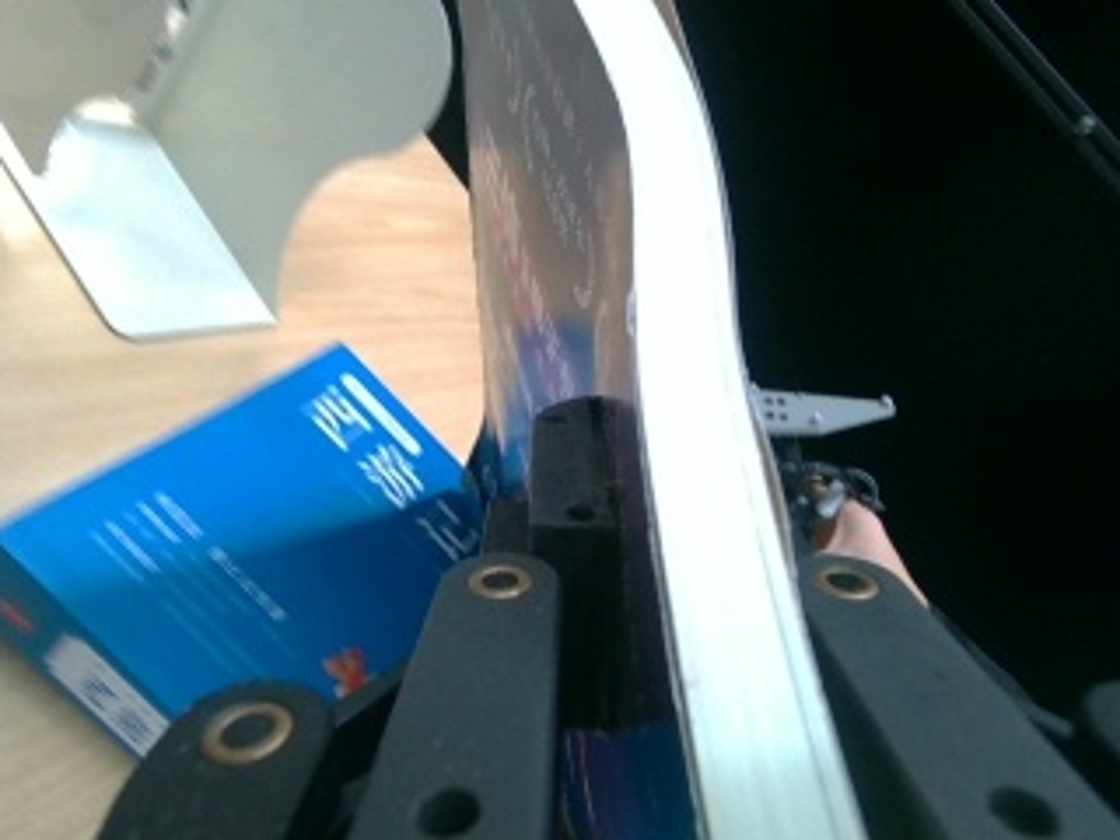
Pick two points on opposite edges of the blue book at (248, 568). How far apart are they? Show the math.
True span ≈ 17.3 cm
Endpoints: (50, 674), (452, 461)
Span in the image = √((452 − 50)² + (674 − 461)²) = 455 px
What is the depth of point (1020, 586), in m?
1.132
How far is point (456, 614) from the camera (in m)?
0.069
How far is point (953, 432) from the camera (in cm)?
112.6
